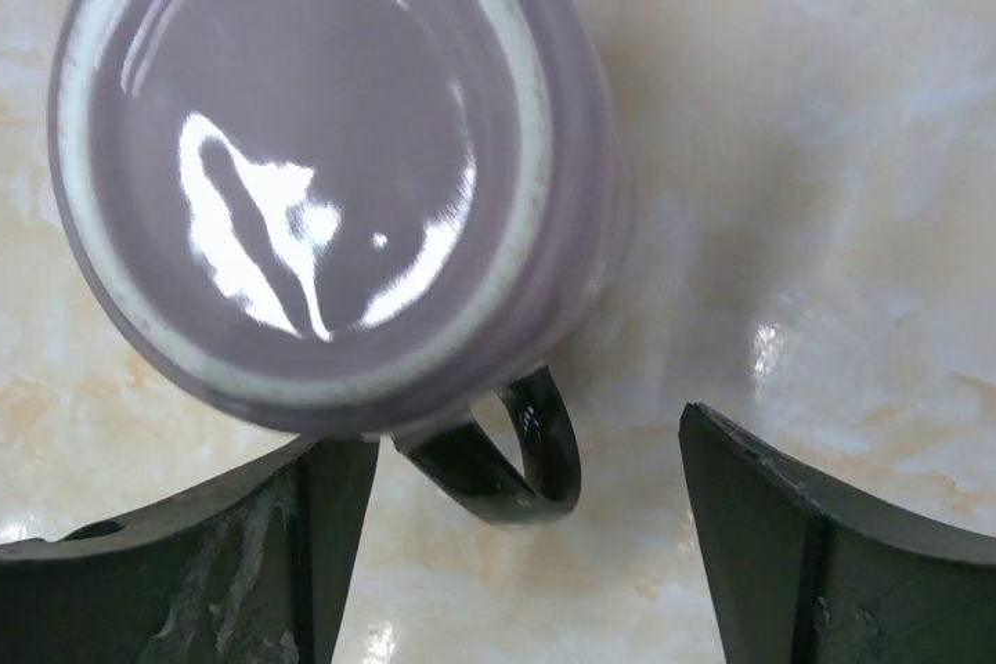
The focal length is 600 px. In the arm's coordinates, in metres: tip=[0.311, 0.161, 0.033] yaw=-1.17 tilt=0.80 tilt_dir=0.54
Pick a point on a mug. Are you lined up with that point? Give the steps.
Mug: pixel (318, 194)
Where the gripper would land if lowered straight down: (529, 418)
Gap right in the picture ≈ -0.018 m
Gap up in the picture ≈ 0.045 m
Picture right, in the arm's axes = (cos(yaw), sin(yaw)) = (cos(-1.17), sin(-1.17)) = (0.390, -0.921)
Picture up, in the arm's axes = (-sin(yaw), cos(yaw)) = (0.921, 0.390)
Move = gap right × picture right + gap up × picture up = -0.018 × (0.390, -0.921) + 0.045 × (0.921, 0.390) = (0.034, 0.034) m
Goal = tip + move = (0.311, 0.161) + (0.034, 0.034) = (0.345, 0.195) m
Distance to move = √(0.034² + 0.034²) = 0.048 m
Lined up (within 0.02 m)? 0.048 ≥ 0.02, so no
